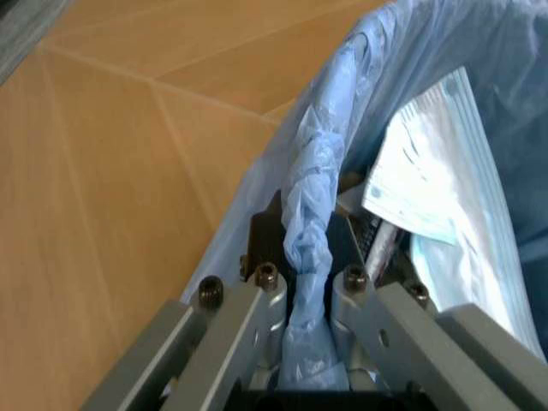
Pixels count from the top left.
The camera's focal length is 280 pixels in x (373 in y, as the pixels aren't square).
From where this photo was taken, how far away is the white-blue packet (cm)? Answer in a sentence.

The camera is separated from the white-blue packet by 18 cm.

